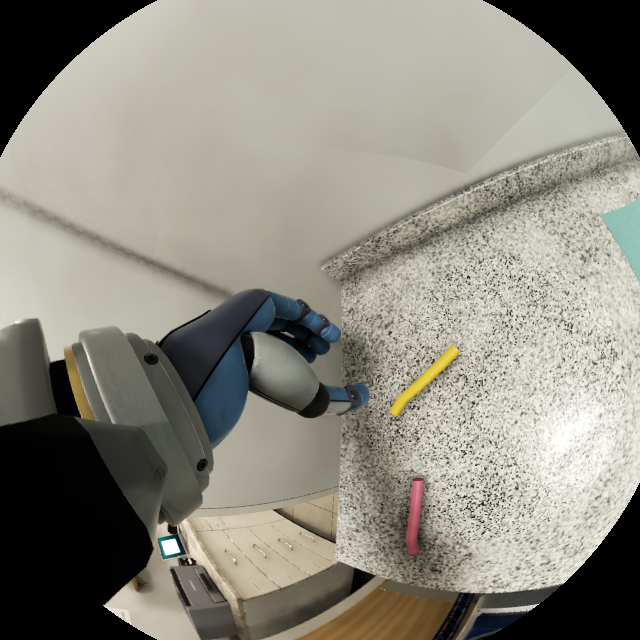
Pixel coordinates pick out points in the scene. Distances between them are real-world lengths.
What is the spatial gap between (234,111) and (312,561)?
5.556ft

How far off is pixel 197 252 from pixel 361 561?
0.652 meters

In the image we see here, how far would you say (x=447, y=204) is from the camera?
0.820 ft

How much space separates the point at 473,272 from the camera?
0.822ft

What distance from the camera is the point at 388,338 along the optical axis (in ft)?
1.078

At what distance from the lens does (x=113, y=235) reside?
0.295 metres

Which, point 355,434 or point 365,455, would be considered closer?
point 365,455

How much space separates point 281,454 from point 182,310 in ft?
1.475

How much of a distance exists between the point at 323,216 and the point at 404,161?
15.0cm

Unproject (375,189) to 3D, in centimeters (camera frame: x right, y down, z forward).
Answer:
(7.8, -18.4, 26.0)

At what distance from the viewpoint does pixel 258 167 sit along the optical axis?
0.756ft

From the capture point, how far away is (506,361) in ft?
0.615

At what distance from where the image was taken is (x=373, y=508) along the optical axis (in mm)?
231

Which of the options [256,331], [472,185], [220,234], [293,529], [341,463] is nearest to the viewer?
[256,331]

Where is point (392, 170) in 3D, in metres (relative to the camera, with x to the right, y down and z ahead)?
(0.096, -0.198, 0.228)

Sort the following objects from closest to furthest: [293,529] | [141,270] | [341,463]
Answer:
1. [341,463]
2. [141,270]
3. [293,529]

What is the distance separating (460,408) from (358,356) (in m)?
0.189

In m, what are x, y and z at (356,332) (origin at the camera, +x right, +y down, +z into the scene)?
(0.065, 0.022, 0.381)

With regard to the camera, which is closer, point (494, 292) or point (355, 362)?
point (494, 292)

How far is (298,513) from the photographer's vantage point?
129.0cm

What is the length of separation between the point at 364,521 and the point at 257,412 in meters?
0.364

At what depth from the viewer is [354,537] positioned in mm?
222

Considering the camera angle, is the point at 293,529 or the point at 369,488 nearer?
the point at 369,488
